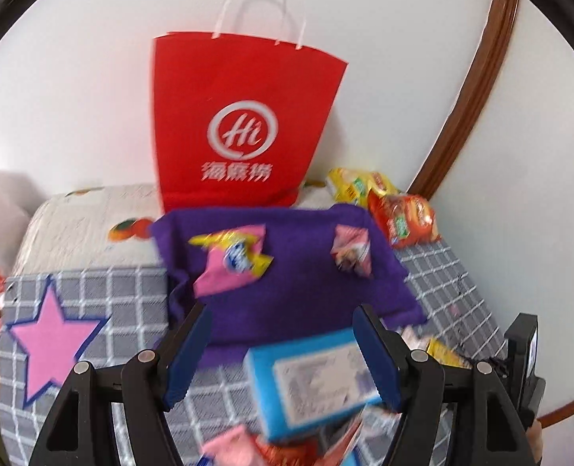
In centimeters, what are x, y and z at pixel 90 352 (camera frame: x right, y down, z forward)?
(-22.4, 13.3, 18.3)

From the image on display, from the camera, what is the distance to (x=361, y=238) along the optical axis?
34.4cm

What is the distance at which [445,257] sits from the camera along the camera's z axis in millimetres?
469

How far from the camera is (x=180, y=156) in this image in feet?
0.925

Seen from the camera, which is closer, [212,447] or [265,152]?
[212,447]

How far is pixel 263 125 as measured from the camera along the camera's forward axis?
281 mm

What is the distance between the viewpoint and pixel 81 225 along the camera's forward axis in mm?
291

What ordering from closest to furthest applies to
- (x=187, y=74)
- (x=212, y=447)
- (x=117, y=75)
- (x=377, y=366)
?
(x=377, y=366)
(x=212, y=447)
(x=187, y=74)
(x=117, y=75)

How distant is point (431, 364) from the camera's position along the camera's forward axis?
0.205 ft

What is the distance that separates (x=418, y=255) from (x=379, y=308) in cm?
18.7

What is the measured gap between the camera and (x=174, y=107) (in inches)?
8.92

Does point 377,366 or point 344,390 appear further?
point 344,390

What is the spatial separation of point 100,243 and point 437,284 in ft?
1.934

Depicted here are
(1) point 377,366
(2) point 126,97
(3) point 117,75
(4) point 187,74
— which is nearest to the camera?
(1) point 377,366

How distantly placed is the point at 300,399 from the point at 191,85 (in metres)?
0.328

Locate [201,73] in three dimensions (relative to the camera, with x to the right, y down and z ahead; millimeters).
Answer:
(-90, -171, 206)

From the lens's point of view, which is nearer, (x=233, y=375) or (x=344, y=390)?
(x=344, y=390)

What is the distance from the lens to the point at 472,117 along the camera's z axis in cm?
46.4

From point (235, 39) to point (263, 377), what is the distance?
1.072 feet

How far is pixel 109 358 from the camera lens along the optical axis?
0.189m

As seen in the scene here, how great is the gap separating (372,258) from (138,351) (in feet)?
1.182

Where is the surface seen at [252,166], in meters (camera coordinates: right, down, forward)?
(-0.048, -0.093, 0.327)

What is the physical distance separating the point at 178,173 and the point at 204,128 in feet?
0.253
